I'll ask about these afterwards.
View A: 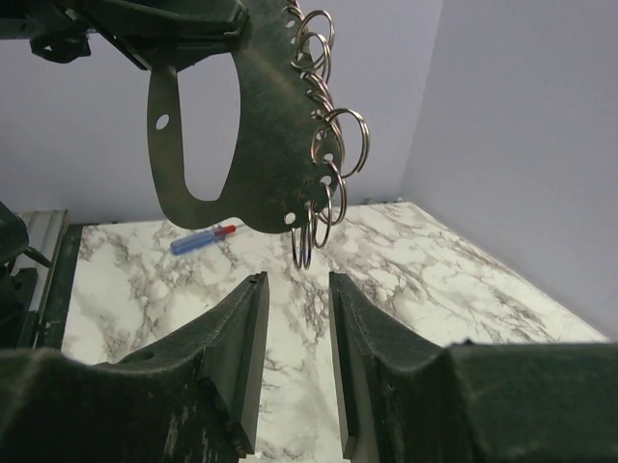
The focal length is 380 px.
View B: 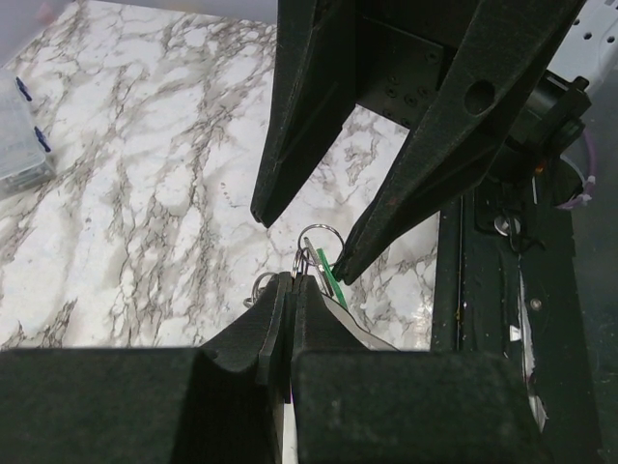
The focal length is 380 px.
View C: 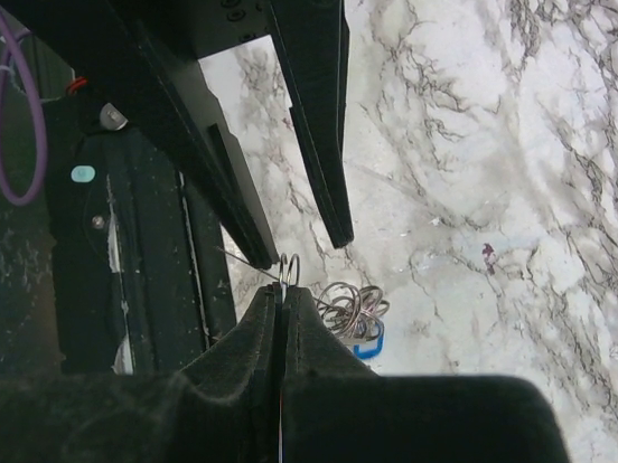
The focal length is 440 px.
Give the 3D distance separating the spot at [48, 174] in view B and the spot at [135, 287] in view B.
8.4 inches
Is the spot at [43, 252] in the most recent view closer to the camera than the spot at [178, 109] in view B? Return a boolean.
True
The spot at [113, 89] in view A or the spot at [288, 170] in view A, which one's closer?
The spot at [288, 170] in view A
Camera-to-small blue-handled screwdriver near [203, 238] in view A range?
25.3 inches
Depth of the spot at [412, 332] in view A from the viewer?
3.4 inches
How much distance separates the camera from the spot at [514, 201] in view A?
27.1 inches
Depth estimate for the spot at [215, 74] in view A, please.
26.5 inches
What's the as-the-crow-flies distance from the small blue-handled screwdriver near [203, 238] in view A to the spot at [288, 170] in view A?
21.2 inches
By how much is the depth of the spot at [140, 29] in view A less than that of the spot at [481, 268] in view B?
9.4 inches
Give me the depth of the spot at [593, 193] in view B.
18.8 inches
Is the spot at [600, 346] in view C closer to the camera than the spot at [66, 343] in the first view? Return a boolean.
True
